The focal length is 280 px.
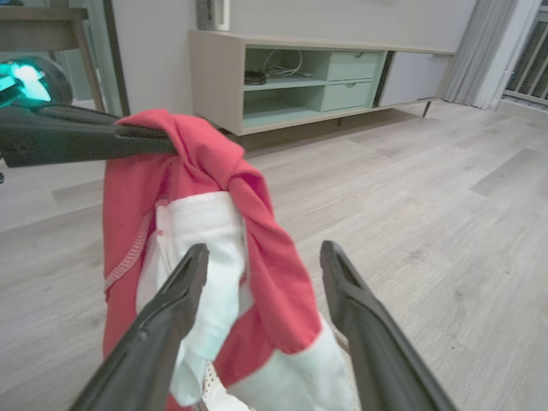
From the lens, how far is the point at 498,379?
62.4 centimetres

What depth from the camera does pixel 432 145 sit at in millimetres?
1944

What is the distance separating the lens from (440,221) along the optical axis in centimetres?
115.0

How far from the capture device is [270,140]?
1706 mm

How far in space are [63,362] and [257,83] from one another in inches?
46.19

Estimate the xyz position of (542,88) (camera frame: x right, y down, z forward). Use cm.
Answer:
(290.0, -126.8, 308.4)

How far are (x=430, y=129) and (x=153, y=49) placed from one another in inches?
79.93

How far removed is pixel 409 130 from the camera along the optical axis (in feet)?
7.134

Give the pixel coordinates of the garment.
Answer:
(205, 171)

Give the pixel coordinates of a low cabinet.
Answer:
(296, 74)

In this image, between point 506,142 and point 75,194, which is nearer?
point 75,194

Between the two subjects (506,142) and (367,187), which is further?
(506,142)

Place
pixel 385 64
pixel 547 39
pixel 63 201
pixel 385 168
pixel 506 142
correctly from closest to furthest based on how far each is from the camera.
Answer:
pixel 63 201 → pixel 385 168 → pixel 385 64 → pixel 506 142 → pixel 547 39

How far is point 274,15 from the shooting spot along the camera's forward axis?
149.5cm

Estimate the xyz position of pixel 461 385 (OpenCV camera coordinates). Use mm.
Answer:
(397, 380, 606)

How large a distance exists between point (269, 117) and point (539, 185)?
1525 millimetres

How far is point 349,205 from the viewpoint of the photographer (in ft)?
3.847

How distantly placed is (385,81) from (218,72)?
44.64 inches

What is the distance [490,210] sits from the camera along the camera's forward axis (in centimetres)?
127.3
